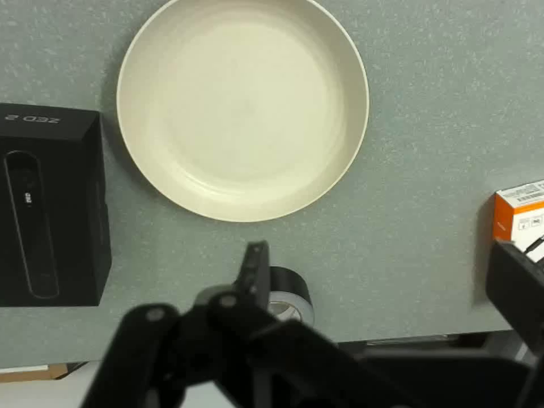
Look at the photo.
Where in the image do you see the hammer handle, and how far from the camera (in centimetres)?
Not in view
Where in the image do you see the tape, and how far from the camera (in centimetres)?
[292, 285], 55 cm
